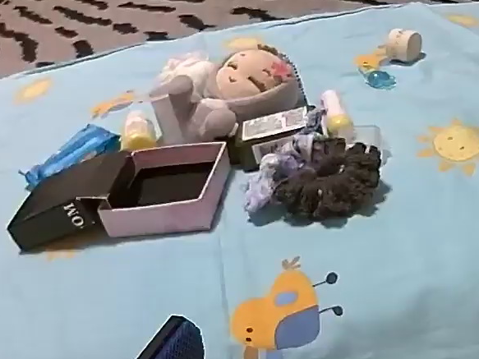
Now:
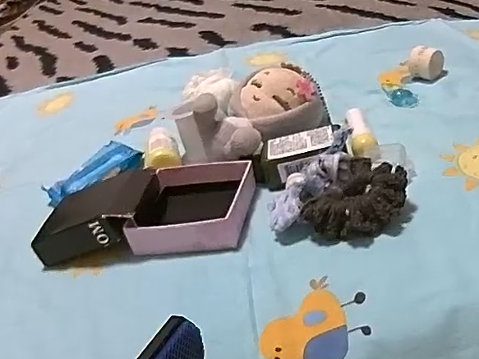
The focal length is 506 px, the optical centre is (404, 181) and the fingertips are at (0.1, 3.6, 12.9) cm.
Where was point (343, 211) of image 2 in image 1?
[316, 192]
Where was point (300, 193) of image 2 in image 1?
[273, 174]
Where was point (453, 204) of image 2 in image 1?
[427, 185]
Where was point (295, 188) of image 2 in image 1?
[268, 169]
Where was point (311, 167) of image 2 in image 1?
[285, 147]
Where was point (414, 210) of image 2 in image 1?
[387, 191]
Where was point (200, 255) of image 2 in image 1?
[174, 236]
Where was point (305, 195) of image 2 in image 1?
[278, 175]
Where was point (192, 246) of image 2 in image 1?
[166, 228]
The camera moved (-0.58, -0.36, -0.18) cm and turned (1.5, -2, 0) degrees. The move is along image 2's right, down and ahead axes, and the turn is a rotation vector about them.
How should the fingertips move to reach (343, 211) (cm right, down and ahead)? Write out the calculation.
Same point in image 1: (316, 192)
Lens distortion: small
Without the rotation = (316, 192) rotated by (-1.5, 2, 0) degrees = (334, 205)
Shift in x = 334 - 343 = -9 px, too small to triangulate
Depth ≈ 30.2 cm
Right of the camera = (x - centre x) × depth / focal length = (343 - 404) × 30.2 / 506 = -3.6 cm
Down from the camera = (y - centre y) × depth / focal length = (211 - 181) × 30.2 / 506 = 1.8 cm
From the fingertips = (right, down, depth) - fingertips = (-3.6, 1.8, 30.2) - (0.1, 3.6, 12.9) = (-3.7, -1.8, 17.3) cm
Between the fingers? no
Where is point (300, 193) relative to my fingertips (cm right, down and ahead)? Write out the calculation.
Same point in image 1: (273, 174)
Lens distortion: small
Without the rotation = (273, 174) rotated by (-1.5, 2, 0) degrees = (292, 187)
Shift in x = 292 - 300 = -8 px, too small to triangulate
Depth ≈ 32.1 cm
Right of the camera = (x - centre x) × depth / focal length = (300 - 404) × 32.1 / 506 = -6.6 cm
Down from the camera = (y - centre y) × depth / focal length = (193 - 181) × 32.1 / 506 = 0.8 cm
From the fingertips = (right, down, depth) - fingertips = (-6.6, 0.8, 32.1) - (0.1, 3.6, 12.9) = (-6.7, -2.8, 19.2) cm
Between the fingers? no
